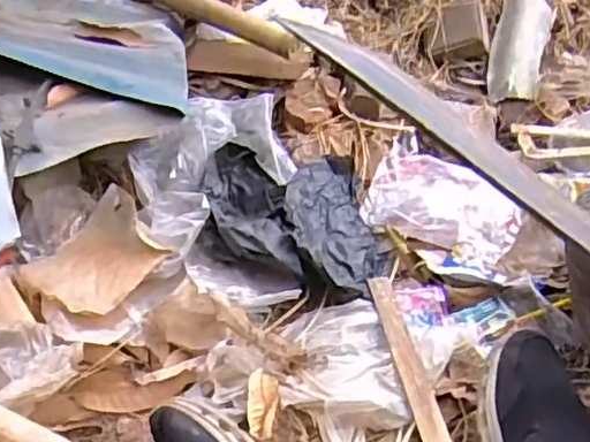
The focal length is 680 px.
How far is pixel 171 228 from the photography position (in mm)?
899

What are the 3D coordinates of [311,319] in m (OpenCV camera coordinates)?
(0.020, 0.120, 0.833)

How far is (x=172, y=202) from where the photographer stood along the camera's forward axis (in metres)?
0.920

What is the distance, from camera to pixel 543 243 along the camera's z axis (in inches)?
36.98

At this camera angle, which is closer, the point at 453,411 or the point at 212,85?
the point at 453,411

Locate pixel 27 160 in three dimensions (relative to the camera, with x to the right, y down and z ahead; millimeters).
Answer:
(-345, -78, 885)

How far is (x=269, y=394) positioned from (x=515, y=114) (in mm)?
628

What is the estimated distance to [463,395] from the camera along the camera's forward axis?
74.0 centimetres

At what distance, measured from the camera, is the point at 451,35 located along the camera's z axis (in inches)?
46.40

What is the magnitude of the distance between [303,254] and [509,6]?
0.674 m

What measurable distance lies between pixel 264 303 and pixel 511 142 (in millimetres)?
498

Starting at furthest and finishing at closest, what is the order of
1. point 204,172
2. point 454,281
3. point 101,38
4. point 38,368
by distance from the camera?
point 101,38
point 204,172
point 454,281
point 38,368

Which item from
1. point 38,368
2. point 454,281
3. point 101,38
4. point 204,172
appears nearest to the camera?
point 38,368

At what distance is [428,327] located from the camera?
841mm

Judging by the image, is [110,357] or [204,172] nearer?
[110,357]

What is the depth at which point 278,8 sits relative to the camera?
124.3 cm

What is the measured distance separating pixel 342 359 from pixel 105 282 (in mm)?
310

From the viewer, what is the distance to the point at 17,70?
102.2 centimetres

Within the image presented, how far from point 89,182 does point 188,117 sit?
0.602 ft

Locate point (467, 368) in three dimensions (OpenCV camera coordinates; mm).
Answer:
(199, 171, 786)

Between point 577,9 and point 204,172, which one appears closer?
point 204,172

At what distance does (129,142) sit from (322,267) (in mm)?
352

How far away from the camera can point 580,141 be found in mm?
1026
